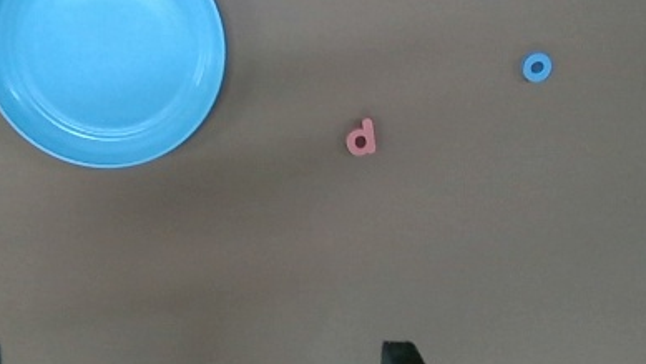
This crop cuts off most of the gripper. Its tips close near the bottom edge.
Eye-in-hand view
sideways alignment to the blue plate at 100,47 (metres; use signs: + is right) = -0.101
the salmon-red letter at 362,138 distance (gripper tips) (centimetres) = 42.1
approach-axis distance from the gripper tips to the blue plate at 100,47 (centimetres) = 37.8
